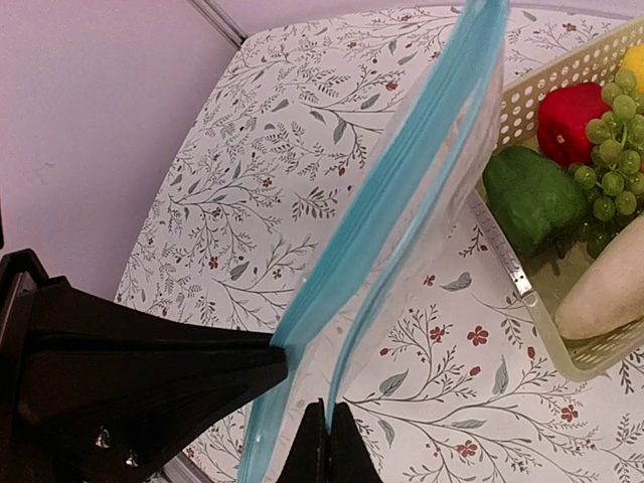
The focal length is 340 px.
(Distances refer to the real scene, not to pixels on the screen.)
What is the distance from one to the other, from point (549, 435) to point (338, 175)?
0.336 metres

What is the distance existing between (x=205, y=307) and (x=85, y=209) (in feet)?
1.062

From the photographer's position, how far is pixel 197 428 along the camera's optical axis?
3.85 inches

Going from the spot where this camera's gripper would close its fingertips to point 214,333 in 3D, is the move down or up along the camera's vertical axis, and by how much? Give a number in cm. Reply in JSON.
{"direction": "up", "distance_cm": 2.4}

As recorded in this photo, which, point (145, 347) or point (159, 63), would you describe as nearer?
point (145, 347)

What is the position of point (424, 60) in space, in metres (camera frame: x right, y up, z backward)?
(0.128, 0.228, -0.385)

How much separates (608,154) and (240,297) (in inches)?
15.33

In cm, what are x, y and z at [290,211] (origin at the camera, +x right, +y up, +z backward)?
(-3.9, 3.3, -40.2)

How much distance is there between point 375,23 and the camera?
456 millimetres

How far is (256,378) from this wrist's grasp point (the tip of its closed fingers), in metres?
0.025

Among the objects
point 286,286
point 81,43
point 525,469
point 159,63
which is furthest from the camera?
point 159,63

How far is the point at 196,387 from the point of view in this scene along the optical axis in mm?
85

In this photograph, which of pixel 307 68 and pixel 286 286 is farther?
pixel 307 68

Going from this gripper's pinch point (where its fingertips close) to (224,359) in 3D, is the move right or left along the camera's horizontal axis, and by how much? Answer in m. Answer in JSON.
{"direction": "left", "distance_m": 0.029}

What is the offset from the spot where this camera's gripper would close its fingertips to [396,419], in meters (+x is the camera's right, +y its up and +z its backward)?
(0.062, -0.103, -0.172)

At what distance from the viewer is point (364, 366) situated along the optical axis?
0.294m

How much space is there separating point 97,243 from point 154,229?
0.430 ft

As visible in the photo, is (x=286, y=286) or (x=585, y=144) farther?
(x=286, y=286)

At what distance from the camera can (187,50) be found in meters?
0.602

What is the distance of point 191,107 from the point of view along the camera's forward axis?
648mm

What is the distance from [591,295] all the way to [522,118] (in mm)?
164

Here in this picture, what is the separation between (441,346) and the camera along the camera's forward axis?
271 mm

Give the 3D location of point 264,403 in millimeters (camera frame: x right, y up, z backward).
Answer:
(-22, -60, -115)

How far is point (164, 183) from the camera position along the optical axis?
22.71 inches

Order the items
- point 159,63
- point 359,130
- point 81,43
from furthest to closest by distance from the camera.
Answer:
point 159,63 → point 81,43 → point 359,130

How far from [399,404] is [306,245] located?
19.2 cm

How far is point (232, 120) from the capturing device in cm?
53.6
